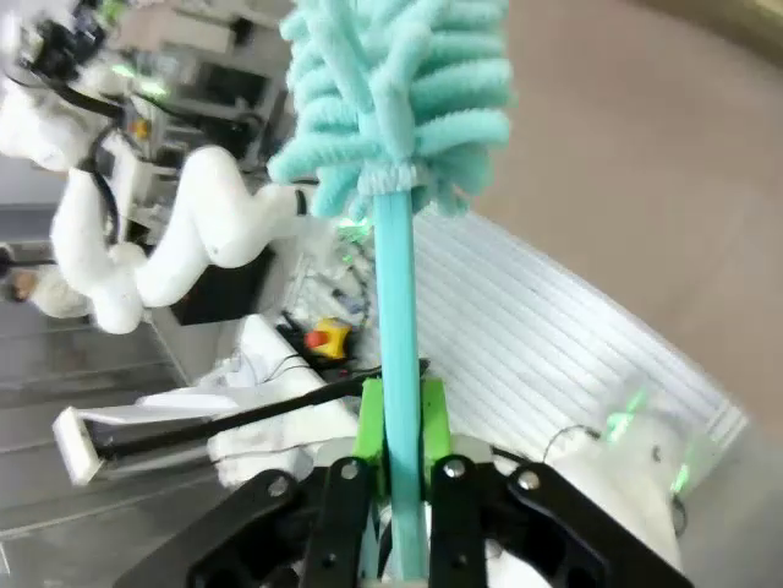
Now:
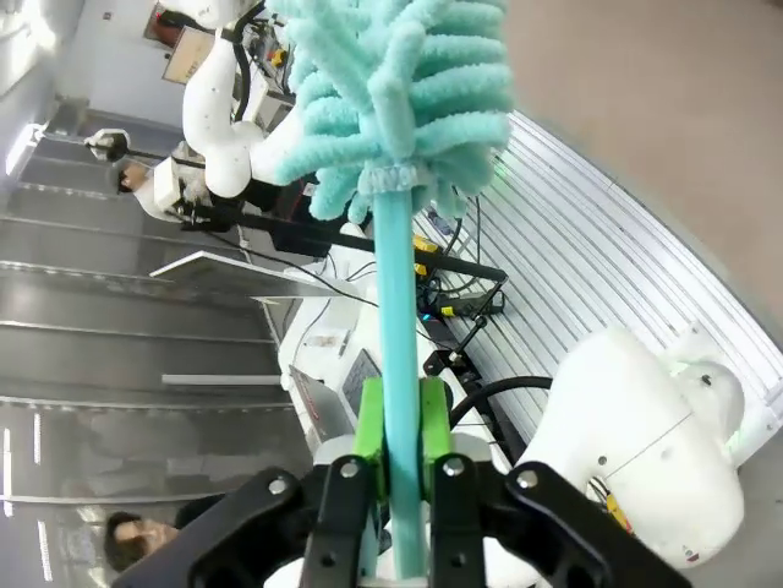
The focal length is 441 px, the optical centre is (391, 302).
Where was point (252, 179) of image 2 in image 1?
[145, 308]
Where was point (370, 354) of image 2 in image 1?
[303, 448]
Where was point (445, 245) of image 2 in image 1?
[357, 324]
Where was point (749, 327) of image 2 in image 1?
[678, 369]
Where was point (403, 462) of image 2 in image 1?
moved
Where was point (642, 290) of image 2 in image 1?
[565, 350]
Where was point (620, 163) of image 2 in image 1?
[527, 243]
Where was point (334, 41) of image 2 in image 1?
moved
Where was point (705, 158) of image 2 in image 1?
[618, 228]
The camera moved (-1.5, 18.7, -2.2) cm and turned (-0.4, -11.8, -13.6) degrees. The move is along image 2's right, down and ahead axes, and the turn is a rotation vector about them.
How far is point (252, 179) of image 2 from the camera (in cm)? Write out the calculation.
In image 1: (145, 308)
Lens distortion: too large to triangulate
Estimated depth ≈ 98.6 cm
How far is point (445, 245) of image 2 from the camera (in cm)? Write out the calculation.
In image 1: (357, 324)
Lens distortion: small
With the camera's turn undone = (357, 324) rotated by (0.4, 11.8, 13.6) degrees = (443, 323)
Shift in y = 323 − 245 = 78 px
Pixels from centre = 323 − 302 = 21 px
Depth = (focal length × move down − pixels from centre × move ahead) ÷ shift = (441 × 18.7 − 21 × (-2.2)) ÷ 78 = (8246.7 − (-46.2)) ÷ 78 = 8292.9 ÷ 78 = 106.3 cm
